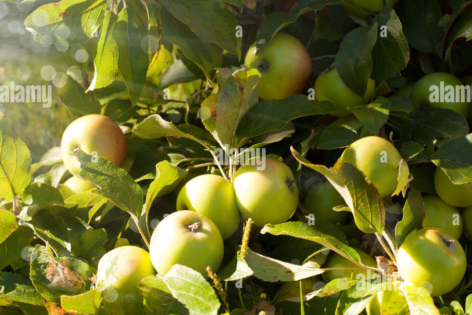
depth from camera for the green apple at 186,242
Say it as you would aloud.

sixty-three centimetres

What is the depth value of the point at 220,163? Say it as you would aloud.

seventy-four centimetres

What is the depth value of the point at 109,28? Say it as you would aloud.

seventy-two centimetres

Find the depth of the point at 156,297. Say it as you would aloud.

sixty-one centimetres

